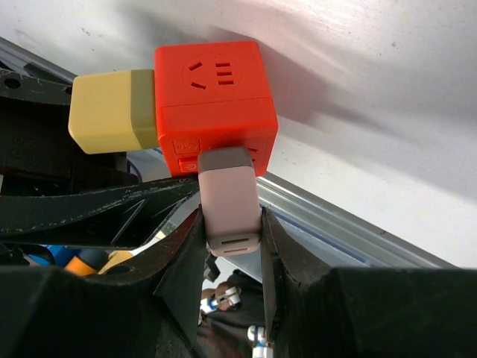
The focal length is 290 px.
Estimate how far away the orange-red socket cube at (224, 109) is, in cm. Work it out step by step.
True span ≈ 5.7 cm
Opposite edges: (156, 114), (273, 107)
Span in the image = √((273 - 156)² + (114 - 107)²) = 117 px
Depth = focal length · true span / span in the image = 290 · 5.7 / 117 = 14.1 cm
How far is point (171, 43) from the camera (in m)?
0.210
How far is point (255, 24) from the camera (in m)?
0.157
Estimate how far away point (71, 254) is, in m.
2.448
